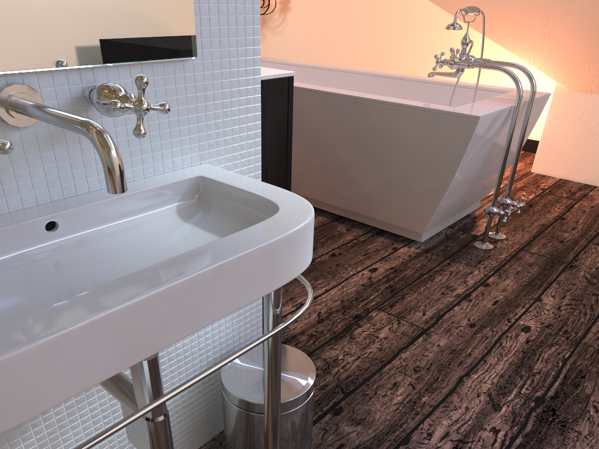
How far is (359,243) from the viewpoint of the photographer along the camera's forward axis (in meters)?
2.45

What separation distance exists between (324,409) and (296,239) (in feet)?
2.93

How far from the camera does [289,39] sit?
17.1 feet

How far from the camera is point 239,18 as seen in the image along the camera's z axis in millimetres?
946

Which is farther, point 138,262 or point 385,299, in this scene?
point 385,299

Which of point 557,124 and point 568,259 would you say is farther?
point 557,124

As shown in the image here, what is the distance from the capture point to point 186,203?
916 millimetres

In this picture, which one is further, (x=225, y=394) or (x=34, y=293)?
(x=225, y=394)

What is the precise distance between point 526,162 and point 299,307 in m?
2.59

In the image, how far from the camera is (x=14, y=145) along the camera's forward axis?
2.37 feet

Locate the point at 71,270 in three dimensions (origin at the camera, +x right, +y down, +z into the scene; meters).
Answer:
(-0.32, 0.04, 0.72)

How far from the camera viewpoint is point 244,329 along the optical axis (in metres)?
1.29

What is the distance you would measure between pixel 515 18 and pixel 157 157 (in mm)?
2837

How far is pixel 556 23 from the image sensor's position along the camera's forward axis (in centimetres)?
290

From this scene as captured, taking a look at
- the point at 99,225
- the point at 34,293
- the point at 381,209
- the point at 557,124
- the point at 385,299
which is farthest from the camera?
the point at 557,124

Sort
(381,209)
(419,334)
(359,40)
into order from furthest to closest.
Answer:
1. (359,40)
2. (381,209)
3. (419,334)

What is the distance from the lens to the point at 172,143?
924 mm

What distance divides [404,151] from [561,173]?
5.80 feet

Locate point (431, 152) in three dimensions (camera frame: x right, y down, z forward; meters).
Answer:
(0.54, -0.38, 2.13)

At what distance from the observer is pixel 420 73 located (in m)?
4.42

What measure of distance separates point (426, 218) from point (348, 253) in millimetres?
377

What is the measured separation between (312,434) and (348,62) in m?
4.13

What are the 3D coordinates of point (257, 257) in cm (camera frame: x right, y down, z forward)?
(-5, 2, 67)
